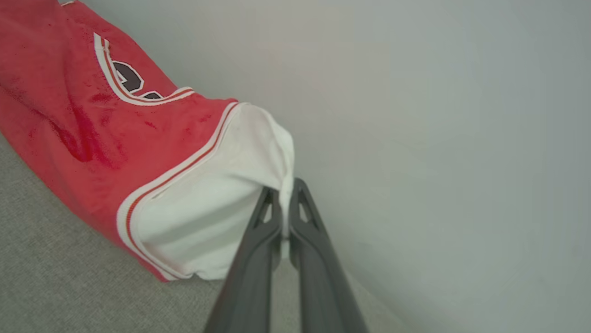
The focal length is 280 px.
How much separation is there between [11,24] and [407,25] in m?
0.342

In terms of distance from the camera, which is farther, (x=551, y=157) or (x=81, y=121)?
(x=551, y=157)

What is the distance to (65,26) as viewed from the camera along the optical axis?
24.7 centimetres

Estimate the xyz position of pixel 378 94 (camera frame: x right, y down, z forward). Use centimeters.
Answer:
(8.9, -7.7, 30.3)

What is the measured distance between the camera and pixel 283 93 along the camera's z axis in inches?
13.75

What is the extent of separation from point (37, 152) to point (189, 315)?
16.7cm

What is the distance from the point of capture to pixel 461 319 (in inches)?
16.24

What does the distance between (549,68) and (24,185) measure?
0.423m

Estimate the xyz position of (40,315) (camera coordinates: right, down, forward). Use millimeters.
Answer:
(-151, 89, 148)

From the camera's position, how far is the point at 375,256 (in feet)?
1.377

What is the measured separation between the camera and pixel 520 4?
223 mm

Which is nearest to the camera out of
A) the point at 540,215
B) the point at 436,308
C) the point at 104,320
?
the point at 104,320

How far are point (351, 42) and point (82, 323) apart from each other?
321mm

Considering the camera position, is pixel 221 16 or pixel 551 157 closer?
pixel 551 157

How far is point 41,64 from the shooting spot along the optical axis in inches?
8.22

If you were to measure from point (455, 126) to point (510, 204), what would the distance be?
0.108 metres

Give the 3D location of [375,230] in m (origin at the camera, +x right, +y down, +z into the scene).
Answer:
(0.113, 0.090, 0.396)

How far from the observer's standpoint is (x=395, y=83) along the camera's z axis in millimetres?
291

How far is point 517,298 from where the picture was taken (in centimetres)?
35.6

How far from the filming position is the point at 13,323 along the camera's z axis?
0.140 m

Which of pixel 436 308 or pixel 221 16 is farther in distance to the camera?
pixel 436 308

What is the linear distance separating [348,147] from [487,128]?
0.142 meters

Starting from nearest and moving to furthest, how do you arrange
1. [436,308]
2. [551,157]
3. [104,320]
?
[104,320] < [551,157] < [436,308]
